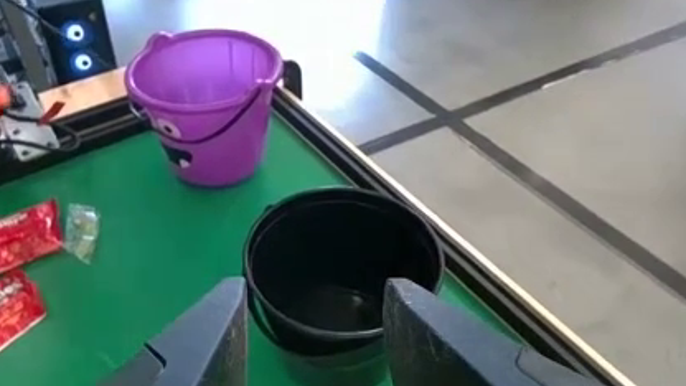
[INFO] farthest of point (671, 345) and point (385, 48): Point (385, 48).
[INFO] farthest of point (363, 299) and point (541, 289): Point (541, 289).
[INFO] farthest of point (493, 35) and point (507, 228): Point (493, 35).
[INFO] lens-to-point (40, 357) distance: 44 centimetres.
[INFO] distance between point (40, 357) and point (507, 228): 153 centimetres.
